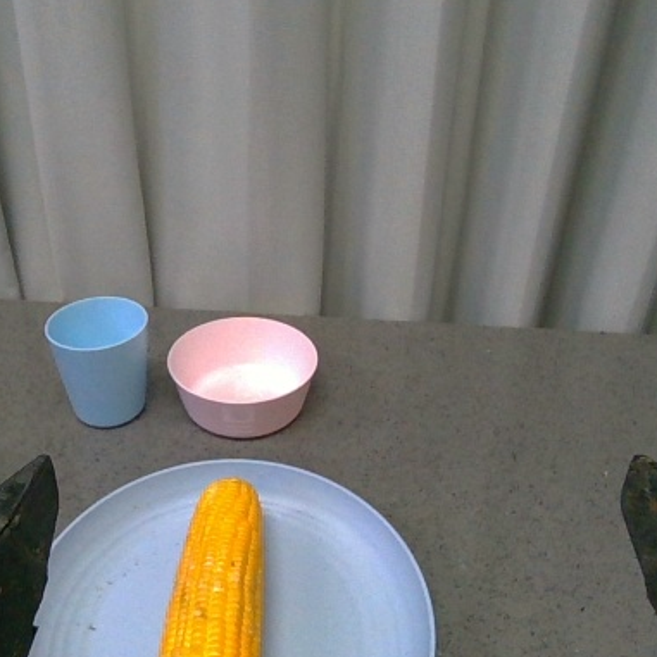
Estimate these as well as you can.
Which border of the image, right or left, is farther from the yellow-orange corn cob at (209, 604)?
Answer:
right
Tapping the yellow-orange corn cob at (209, 604) on its left edge sends it which way, away from the centre or toward the centre of the image?
Answer:
toward the centre
